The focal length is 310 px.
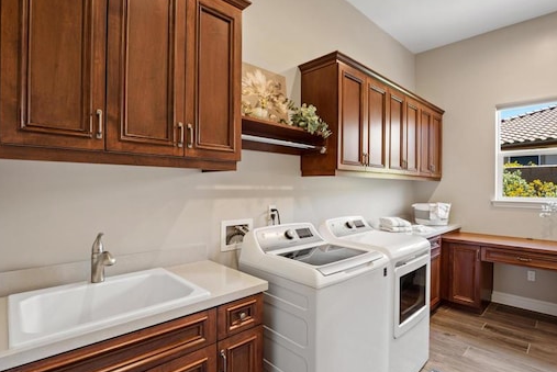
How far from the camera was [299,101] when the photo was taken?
2.61 metres

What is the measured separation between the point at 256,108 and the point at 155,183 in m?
0.79

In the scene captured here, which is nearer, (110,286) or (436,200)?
(110,286)

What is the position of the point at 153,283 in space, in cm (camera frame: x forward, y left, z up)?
(166, 64, -51)

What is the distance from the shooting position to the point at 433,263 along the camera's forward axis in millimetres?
3127

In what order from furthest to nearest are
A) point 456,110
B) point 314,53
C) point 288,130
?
point 456,110, point 314,53, point 288,130

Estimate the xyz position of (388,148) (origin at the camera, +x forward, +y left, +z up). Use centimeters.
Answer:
(291, -106, 36)

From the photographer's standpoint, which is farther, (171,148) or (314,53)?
(314,53)

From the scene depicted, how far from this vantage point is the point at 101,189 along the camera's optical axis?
1638mm

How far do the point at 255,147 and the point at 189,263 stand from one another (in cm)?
88

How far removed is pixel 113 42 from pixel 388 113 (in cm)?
232

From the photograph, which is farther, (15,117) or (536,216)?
(536,216)

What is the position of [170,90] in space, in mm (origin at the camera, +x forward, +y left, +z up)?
(1495, 494, 444)

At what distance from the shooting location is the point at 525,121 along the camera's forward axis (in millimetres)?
3382

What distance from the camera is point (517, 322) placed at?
9.85 ft

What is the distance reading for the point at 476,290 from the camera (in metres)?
3.11

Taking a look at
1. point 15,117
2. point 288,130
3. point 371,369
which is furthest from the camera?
point 288,130

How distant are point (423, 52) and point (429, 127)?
1.28m

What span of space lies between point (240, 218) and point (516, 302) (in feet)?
11.3

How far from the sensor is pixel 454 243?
3256mm

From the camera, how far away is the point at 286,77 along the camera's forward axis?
249 centimetres

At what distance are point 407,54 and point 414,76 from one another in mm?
339

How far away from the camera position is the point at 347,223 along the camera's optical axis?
2.67 meters
